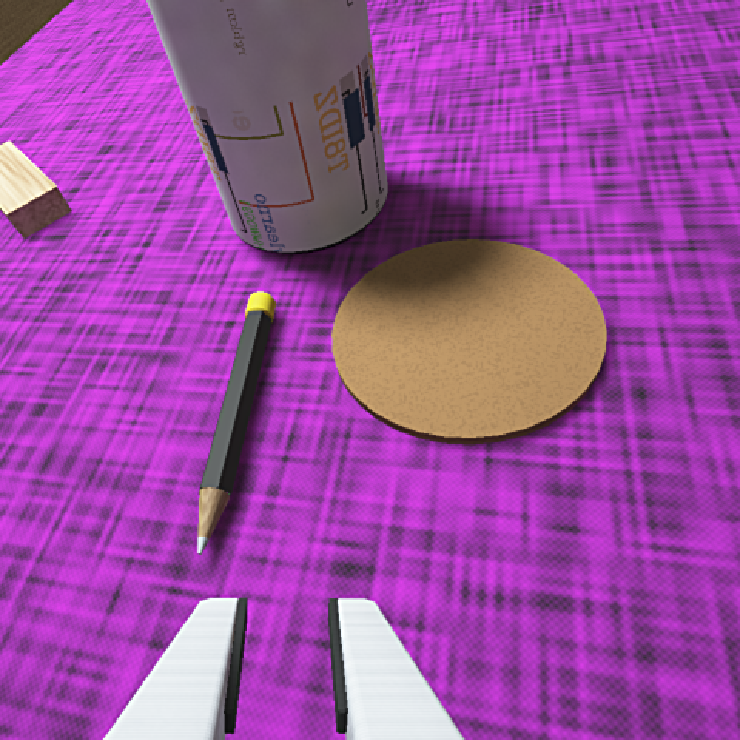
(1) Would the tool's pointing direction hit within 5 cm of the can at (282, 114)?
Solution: no
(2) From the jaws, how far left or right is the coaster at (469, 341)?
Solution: right: 6.1 cm
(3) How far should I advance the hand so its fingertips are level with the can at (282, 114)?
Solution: 12.9 cm
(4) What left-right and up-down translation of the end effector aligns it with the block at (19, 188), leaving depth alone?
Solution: left: 14.5 cm, up: 6.8 cm
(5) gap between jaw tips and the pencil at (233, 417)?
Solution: 9.0 cm
